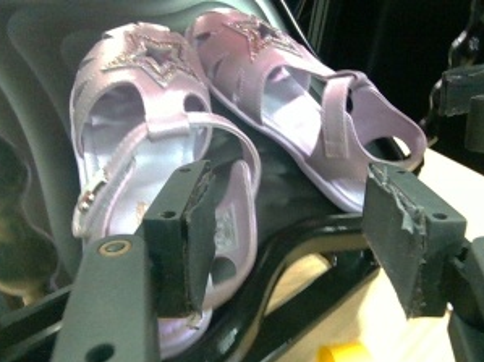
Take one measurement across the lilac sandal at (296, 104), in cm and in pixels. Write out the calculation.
Actual span ~ 5.6 cm
Opposite edges: (268, 135), (329, 68)
Apparent span = sqrt((329 - 268)**2 + (135 - 68)**2) = 91 px
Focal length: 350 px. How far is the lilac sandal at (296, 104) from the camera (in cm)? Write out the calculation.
Depth = focal length * actual span / apparent span = 350 * 5.6 / 91 = 21.5 cm
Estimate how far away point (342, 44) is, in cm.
145.3
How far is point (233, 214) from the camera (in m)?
0.151
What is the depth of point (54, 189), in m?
0.170
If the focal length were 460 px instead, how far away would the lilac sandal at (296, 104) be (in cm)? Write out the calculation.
Depth = focal length * actual span / apparent span = 460 * 5.6 / 91 = 28.3 cm
